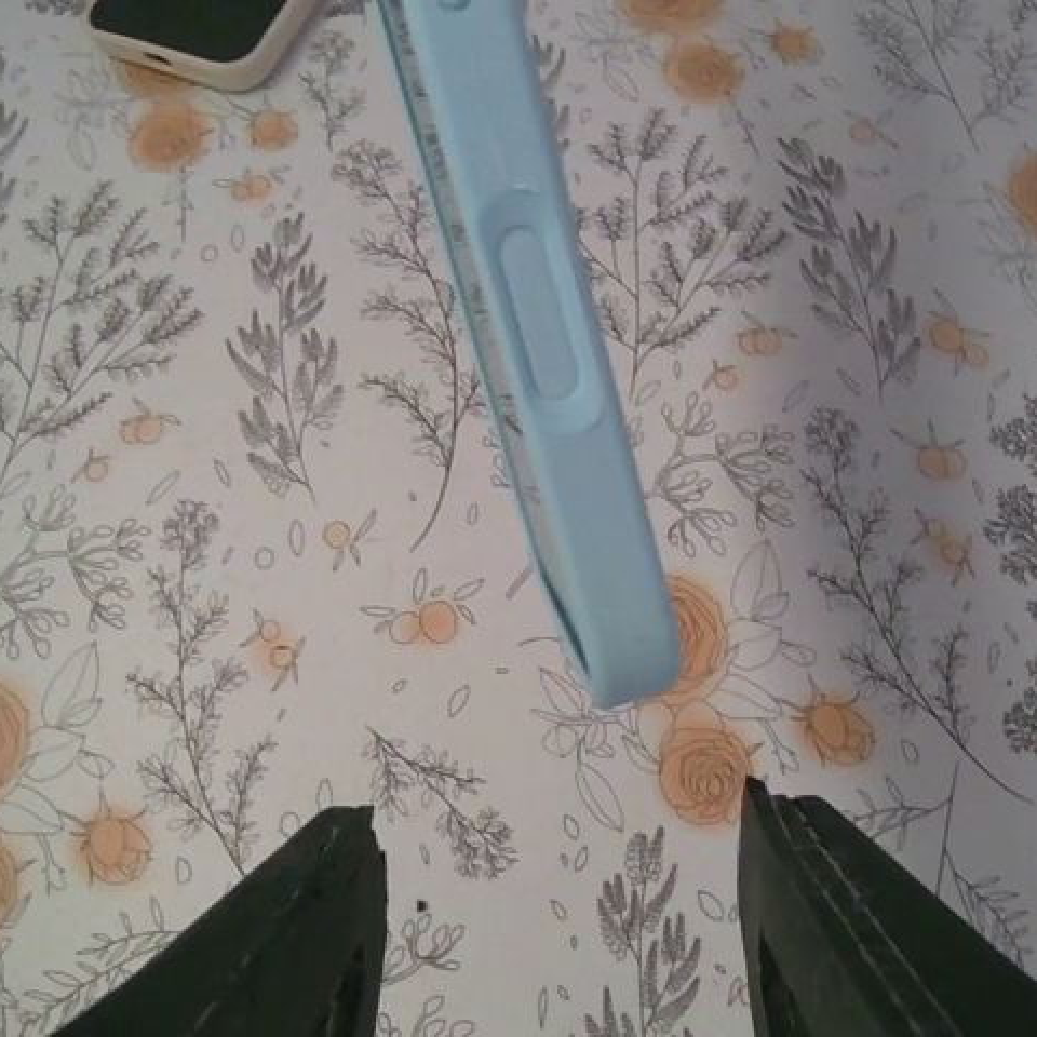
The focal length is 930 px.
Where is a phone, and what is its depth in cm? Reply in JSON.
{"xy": [197, 52], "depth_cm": 34.2}
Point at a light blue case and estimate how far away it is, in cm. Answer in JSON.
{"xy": [465, 63], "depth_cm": 9.6}
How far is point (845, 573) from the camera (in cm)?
27.9
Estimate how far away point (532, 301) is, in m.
0.102
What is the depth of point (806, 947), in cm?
8.1
